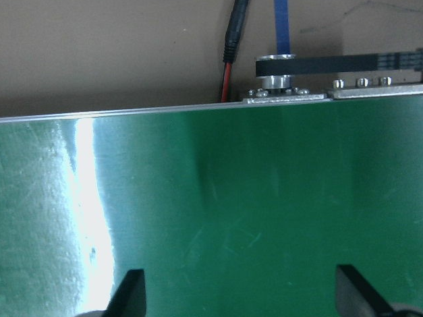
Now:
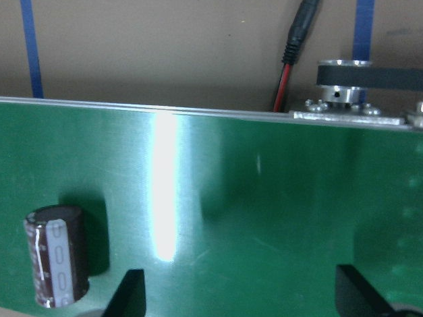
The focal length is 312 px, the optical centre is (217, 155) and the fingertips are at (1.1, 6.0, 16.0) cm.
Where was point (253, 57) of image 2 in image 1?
[197, 60]
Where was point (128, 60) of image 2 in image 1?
[79, 72]
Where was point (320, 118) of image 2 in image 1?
[268, 101]
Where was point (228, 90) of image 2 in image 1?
[179, 89]
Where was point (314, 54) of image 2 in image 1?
[247, 52]
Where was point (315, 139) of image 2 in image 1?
[265, 118]
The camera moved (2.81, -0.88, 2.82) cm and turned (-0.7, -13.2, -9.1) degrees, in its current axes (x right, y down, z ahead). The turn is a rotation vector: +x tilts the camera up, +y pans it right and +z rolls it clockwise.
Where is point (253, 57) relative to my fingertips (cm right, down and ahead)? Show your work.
Match in image 1: (197, 60)
Lens distortion: small
Without the rotation = (197, 60) rotated by (0.7, 13.2, 9.1) degrees = (285, 58)
Disparity in x = 285 − 253 = 32 px
Pixels from centre = 285 − 217 = 68 px
Depth = (focal length × move right − pixels from centre × move ahead) / disparity = (312 × 2.81 − 68 × 2.82) / 32 = (876.72 − 191.76) / 32 = 684.96 / 32 = 21.4 cm
Right of the camera = (x − centre x) × depth / focal length = (253 − 217) × 21.4 / 312 = 2.5 cm
Down from the camera = (y − centre y) × depth / focal length = (57 − 155) × 21.4 / 312 = -6.7 cm
From the fingertips = (right, down, depth) − fingertips = (2.5, -6.7, 21.4) − (1.1, 6.0, 16.0) = (1.4, -12.7, 5.4) cm
If I closed now, would that point be between the fingertips? no
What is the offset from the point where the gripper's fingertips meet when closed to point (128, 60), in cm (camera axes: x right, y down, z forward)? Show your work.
Match in image 1: (79, 72)
Lens distortion: small
Without the rotation = (79, 72) rotated by (0.7, 13.2, 9.1) degrees = (171, 59)
Disparity in x = 171 − 128 = 43 px
Pixels from centre = 171 − 217 = -46 px
Depth = (focal length × move right − pixels from centre × move ahead) / disparity = (312 × 2.81 − (-46) × 2.82) / 43 = (876.72 − (-129.72)) / 43 = 1006.44 / 43 = 23.4 cm
Right of the camera = (x − centre x) × depth / focal length = (128 − 217) × 23.4 / 312 = -6.7 cm
Down from the camera = (y − centre y) × depth / focal length = (60 − 155) × 23.4 / 312 = -7.1 cm
From the fingertips = (right, down, depth) − fingertips = (-6.7, -7.1, 23.4) − (1.1, 6.0, 16.0) = (-7.8, -13.1, 7.4) cm
If I closed now, would that point be between the fingertips? no
